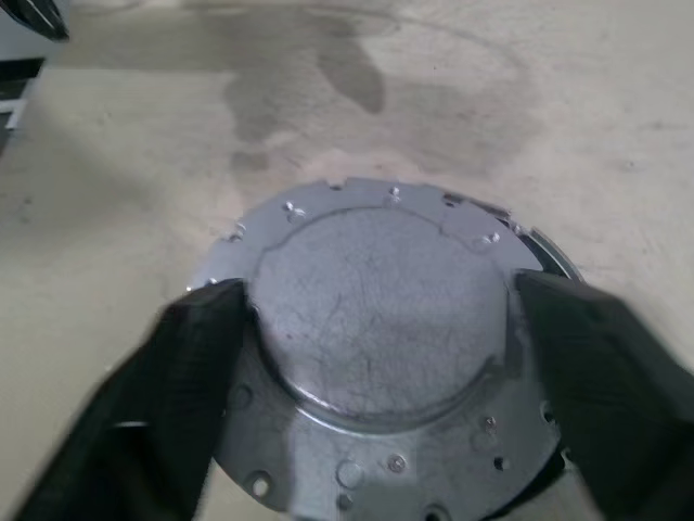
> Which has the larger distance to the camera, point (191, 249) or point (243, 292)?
Point (191, 249)
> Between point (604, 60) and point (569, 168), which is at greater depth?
Point (604, 60)
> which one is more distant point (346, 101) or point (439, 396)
Point (346, 101)
